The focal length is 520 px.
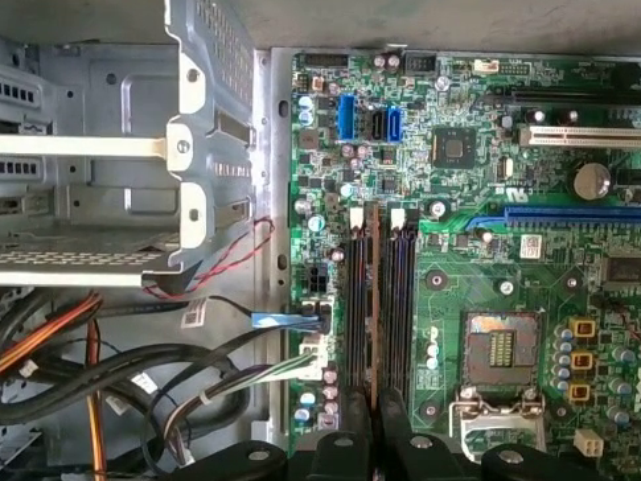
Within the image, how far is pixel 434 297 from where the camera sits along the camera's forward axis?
0.29m

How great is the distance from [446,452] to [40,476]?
243mm

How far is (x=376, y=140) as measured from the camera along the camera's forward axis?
277 mm

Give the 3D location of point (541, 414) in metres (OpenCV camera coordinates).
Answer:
(0.124, 0.098, 0.288)

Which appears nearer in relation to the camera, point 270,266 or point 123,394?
point 123,394

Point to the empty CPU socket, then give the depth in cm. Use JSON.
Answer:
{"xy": [502, 350], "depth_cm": 29.0}

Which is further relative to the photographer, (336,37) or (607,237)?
(607,237)

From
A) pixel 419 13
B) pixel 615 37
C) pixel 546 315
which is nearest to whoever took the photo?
pixel 419 13

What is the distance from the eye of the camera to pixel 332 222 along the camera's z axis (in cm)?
28.3

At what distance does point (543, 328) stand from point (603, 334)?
35mm

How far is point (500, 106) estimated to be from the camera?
0.28 m

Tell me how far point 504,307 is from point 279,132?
158mm

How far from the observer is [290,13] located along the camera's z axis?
0.22 metres

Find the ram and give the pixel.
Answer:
(374, 304)

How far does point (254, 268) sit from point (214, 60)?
0.468 feet

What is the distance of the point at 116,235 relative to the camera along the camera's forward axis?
0.845ft

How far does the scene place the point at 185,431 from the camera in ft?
0.98

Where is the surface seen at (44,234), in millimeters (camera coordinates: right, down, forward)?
(-134, -3, 255)

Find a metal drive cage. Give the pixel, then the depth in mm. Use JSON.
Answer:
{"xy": [69, 171], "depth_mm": 296}

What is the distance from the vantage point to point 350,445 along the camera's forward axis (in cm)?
11.0
